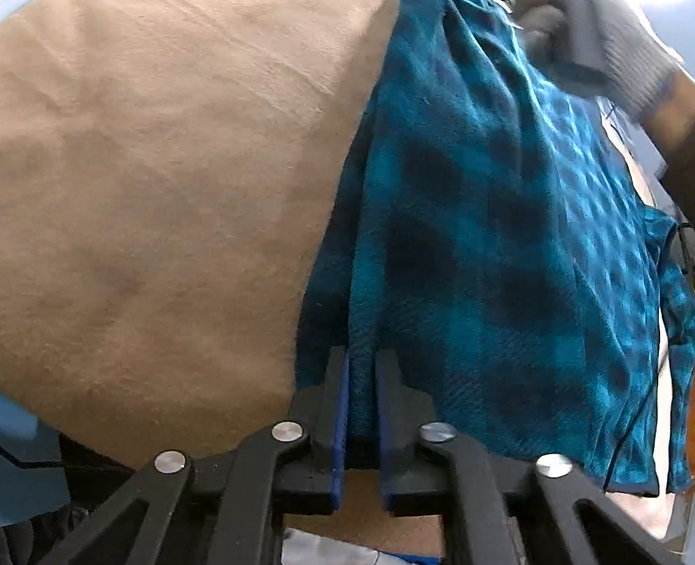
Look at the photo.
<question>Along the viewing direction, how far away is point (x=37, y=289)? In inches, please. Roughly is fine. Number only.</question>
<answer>4</answer>
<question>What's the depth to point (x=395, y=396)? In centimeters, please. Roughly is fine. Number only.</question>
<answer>9</answer>
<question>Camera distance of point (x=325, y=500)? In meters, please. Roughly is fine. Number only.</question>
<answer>0.07</answer>
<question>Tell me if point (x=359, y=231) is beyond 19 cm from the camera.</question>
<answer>No</answer>
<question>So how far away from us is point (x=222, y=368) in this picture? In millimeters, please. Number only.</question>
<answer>127</answer>
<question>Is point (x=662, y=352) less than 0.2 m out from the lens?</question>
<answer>No</answer>
